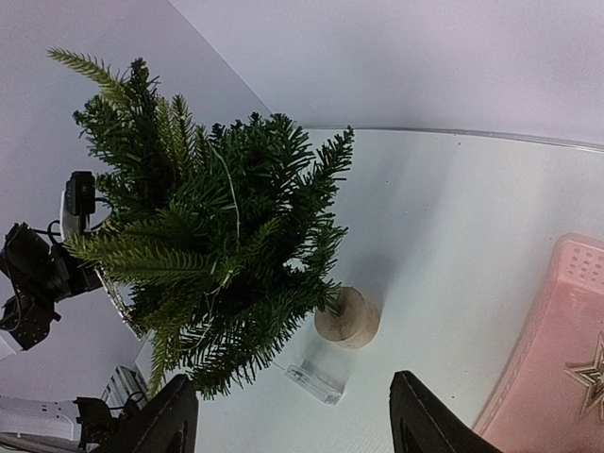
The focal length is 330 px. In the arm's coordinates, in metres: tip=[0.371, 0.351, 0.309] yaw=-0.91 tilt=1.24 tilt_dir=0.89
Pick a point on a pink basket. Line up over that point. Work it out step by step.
Pink basket: pixel (531, 414)
Where the gripper would land: (446, 422)
Error right in the picture: about 0.096 m
Error up in the picture: about -0.019 m, after correcting for the viewing angle (in raw pixels, the point is above the landing spot)
Picture right, in the arm's axes = (cos(yaw), sin(yaw)) = (cos(-0.91), sin(-0.91)) = (0.614, -0.790)
Picture up, in the arm's axes = (-sin(yaw), cos(yaw)) = (0.790, 0.614)
Move = error right * picture right + error up * picture up = 0.096 * (0.614, -0.790) + (-0.019) * (0.790, 0.614) = (0.044, -0.088) m
Target = tip + move = (0.371, 0.351) + (0.044, -0.088) = (0.415, 0.263) m
Distance to move = sqrt(0.044^2 + (-0.088)^2) = 0.098 m
Already lined up (within 0.02 m)? 0.098 >= 0.02, so no
